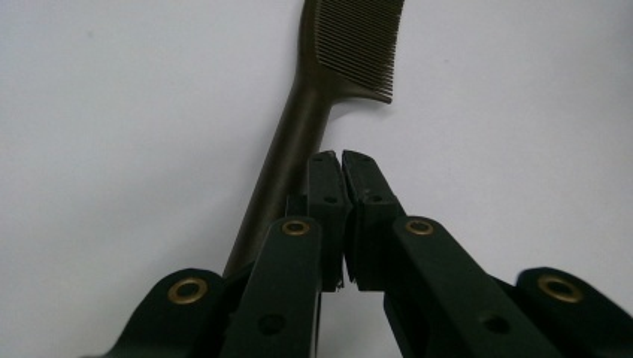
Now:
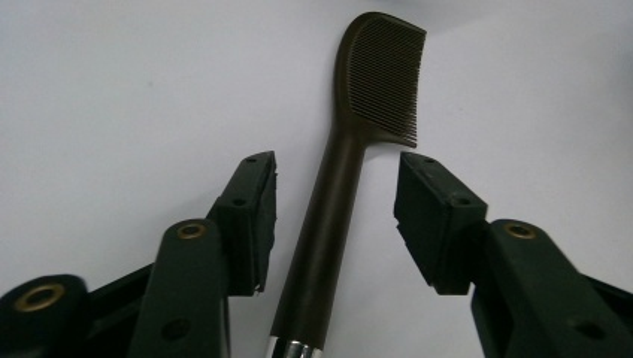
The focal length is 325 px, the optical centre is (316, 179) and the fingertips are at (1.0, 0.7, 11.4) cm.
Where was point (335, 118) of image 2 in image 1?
[298, 70]
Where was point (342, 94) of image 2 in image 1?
[308, 43]
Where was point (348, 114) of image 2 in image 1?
[314, 65]
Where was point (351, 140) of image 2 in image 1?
[315, 95]
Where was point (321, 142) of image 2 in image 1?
[284, 98]
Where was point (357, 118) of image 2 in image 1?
[324, 70]
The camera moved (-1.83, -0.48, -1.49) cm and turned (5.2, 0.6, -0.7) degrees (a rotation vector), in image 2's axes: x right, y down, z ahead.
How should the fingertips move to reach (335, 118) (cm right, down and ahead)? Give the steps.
Match in image 1: (298, 70)
Lens distortion: small
Without the rotation = (298, 70) rotated by (-5.2, -0.6, 0.7) degrees = (296, 102)
Disparity in x = 296 - 335 = -39 px
Pixels from centre = 296 - 316 = -20 px
Depth = (focal length * move right - pixels from centre * move ahead) / disparity = (325 * (-1.83) - (-20) * (-1.49)) / (-39) = (-594.75 - 29.8) / (-39) = -624.55 / (-39) = 16.0 cm
Right of the camera = (x - centre x) * depth / focal length = (335 - 316) * 16.0 / 325 = 0.9 cm
Down from the camera = (y - centre y) * depth / focal length = (118 - 179) * 16.0 / 325 = -3.0 cm
From the fingertips = (right, down, depth) - fingertips = (0.9, -3.0, 16.0) - (1.0, 0.7, 11.4) = (-0.1, -3.7, 4.6) cm
Between the fingers? no
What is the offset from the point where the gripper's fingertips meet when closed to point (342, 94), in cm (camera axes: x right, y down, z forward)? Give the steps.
Match in image 1: (308, 43)
Lens distortion: small
Without the rotation = (308, 43) rotated by (-5.2, -0.6, 0.7) degrees = (306, 76)
Disparity in x = 306 - 342 = -36 px
Pixels from centre = 306 - 316 = -10 px
Depth = (focal length * move right - pixels from centre * move ahead) / disparity = (325 * (-1.83) - (-10) * (-1.49)) / (-36) = (-594.75 - 14.9) / (-36) = -609.65 / (-36) = 16.9 cm
Right of the camera = (x - centre x) * depth / focal length = (342 - 316) * 16.9 / 325 = 1.4 cm
Down from the camera = (y - centre y) * depth / focal length = (94 - 179) * 16.9 / 325 = -4.4 cm
From the fingertips = (right, down, depth) - fingertips = (1.4, -4.4, 16.9) - (1.0, 0.7, 11.4) = (0.4, -5.1, 5.5) cm
Between the fingers? no
